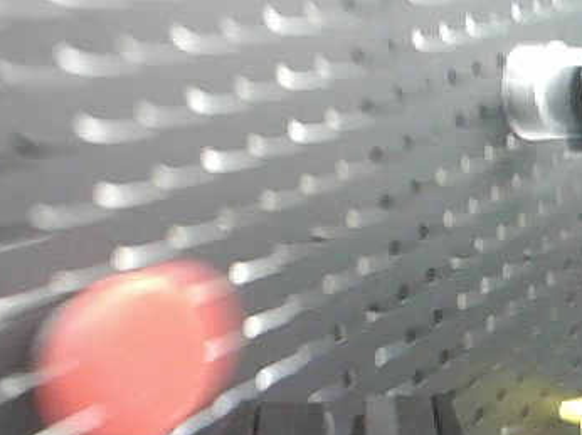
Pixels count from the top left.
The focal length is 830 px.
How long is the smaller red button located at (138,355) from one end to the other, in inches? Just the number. 2.3
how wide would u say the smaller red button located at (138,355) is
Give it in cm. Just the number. 3.8
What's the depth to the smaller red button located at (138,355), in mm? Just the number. 185
